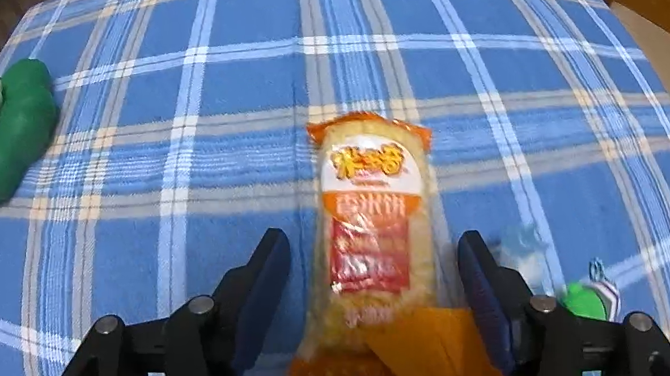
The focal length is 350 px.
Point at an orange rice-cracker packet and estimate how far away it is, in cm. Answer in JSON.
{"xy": [374, 266], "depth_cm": 10.1}
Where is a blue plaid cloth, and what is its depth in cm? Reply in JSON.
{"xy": [191, 77], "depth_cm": 15.7}
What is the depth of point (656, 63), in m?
1.225
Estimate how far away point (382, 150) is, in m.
0.123
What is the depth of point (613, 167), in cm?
16.0
